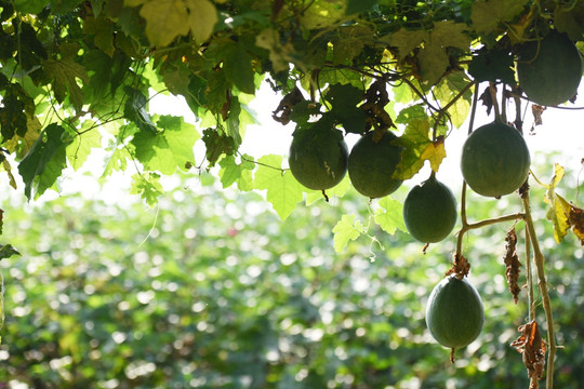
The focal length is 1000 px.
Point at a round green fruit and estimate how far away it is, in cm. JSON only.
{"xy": [495, 160], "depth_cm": 154.7}
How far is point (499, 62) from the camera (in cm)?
153.6
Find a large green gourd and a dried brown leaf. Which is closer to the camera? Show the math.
Large green gourd: at (549, 69), depth ≈ 150.8 cm
Dried brown leaf: at (513, 264), depth ≈ 180.8 cm
Compare the depths: 150.8 < 180.8
Closer to the camera: large green gourd
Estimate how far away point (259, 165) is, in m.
1.91
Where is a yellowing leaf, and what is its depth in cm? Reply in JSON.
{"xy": [557, 206], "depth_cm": 165.3}
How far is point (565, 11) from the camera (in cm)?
147.8
